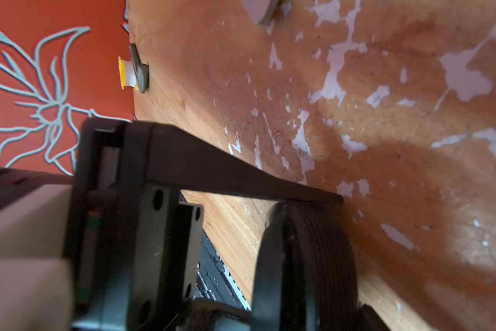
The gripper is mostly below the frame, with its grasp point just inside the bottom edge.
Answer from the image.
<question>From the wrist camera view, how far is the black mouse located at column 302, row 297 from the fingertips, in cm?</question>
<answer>2.2</answer>
